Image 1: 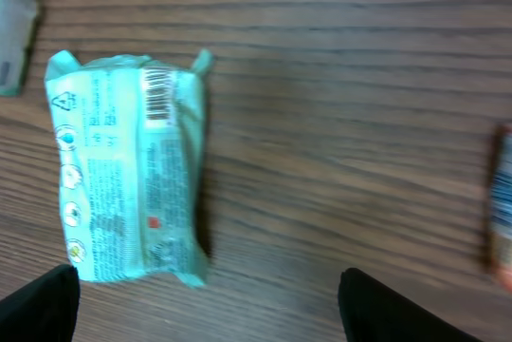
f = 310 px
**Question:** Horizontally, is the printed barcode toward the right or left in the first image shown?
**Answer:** left

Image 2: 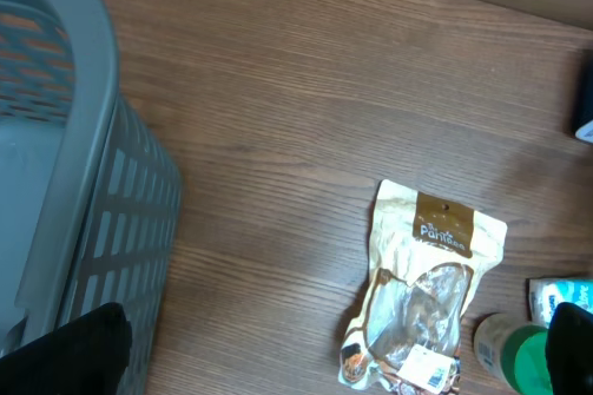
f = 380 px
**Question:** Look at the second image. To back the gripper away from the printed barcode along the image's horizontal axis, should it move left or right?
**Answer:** left

